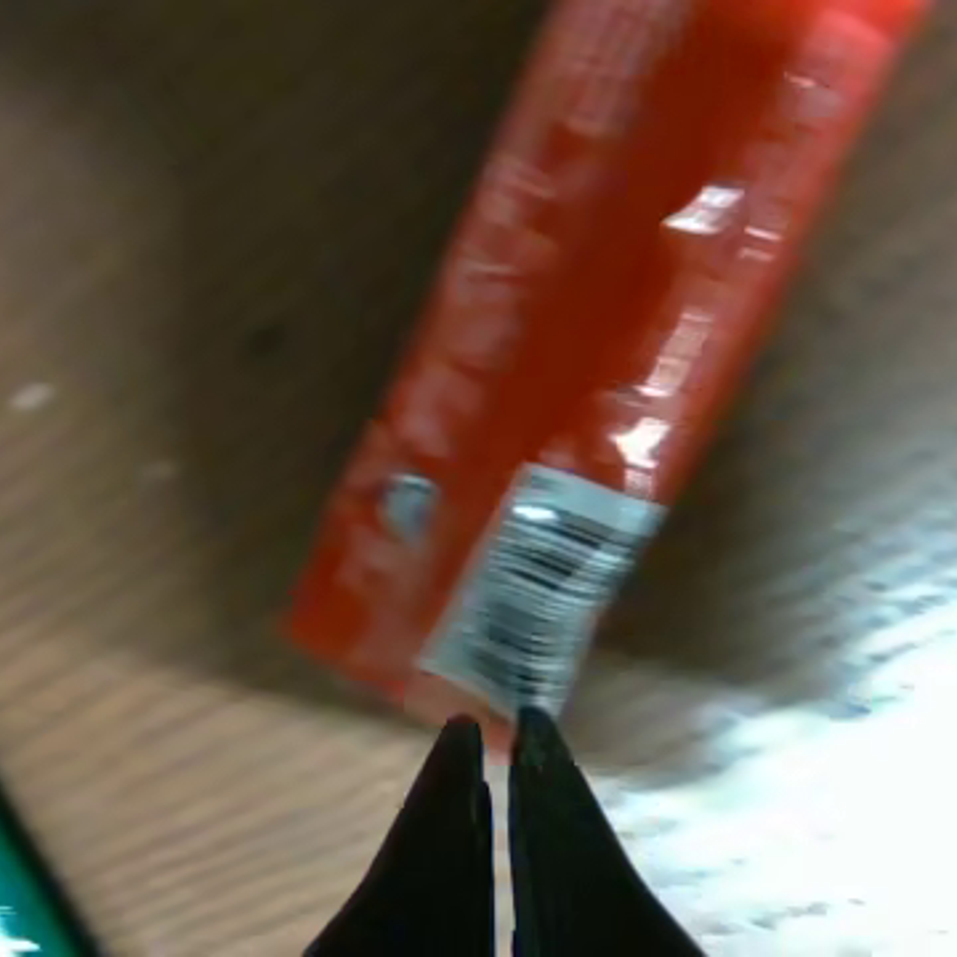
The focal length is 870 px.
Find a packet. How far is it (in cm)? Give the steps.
Location: (687, 115)
Edges: (449, 250), (731, 386)
Size in pixels = sqrt((731 - 449)^2 + (386 - 250)^2) = 313 px
True size: about 2.9 cm
Depth = focal length * true size / size in pixels = 870 * 2.9 / 313 = 8.1 cm
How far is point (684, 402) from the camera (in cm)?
8.0
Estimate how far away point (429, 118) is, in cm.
8.6
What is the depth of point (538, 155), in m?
0.077
